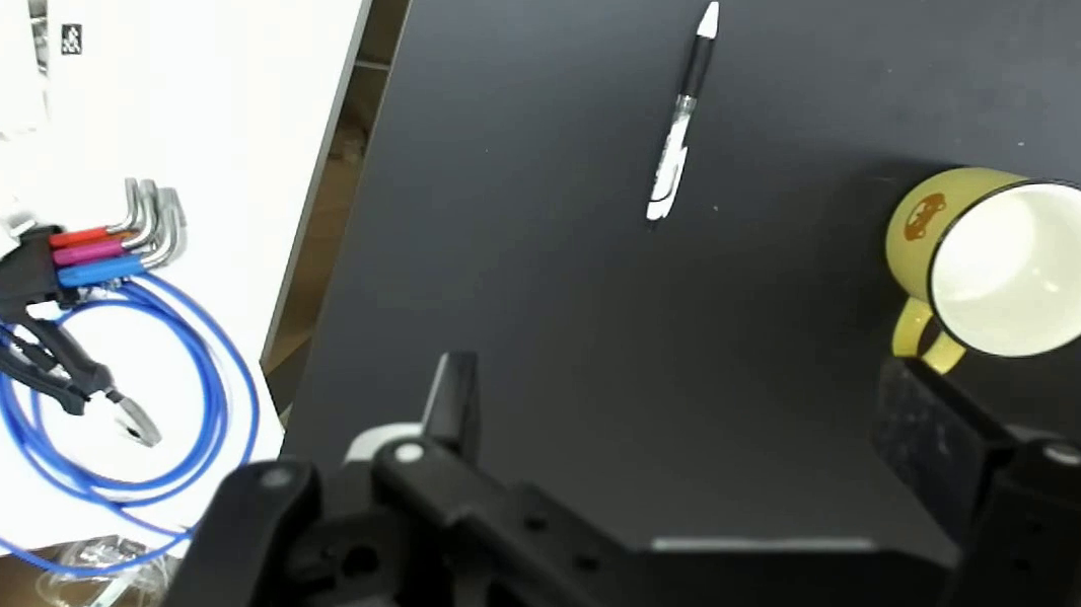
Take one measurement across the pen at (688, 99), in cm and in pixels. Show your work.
True size ≈ 13.1 cm
Edge pixels: (655, 221), (715, 2)
Apparent size = sqrt((715 - 655)^2 + (221 - 2)^2) = 227 px
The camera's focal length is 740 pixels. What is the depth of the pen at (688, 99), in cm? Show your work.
Depth = focal length * true size / apparent size = 740 * 13.1 / 227 = 42.7 cm
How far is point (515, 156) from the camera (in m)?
0.469
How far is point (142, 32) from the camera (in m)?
0.487
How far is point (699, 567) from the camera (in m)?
0.089
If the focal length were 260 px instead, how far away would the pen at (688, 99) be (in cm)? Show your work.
Depth = focal length * true size / apparent size = 260 * 13.1 / 227 = 15.0 cm
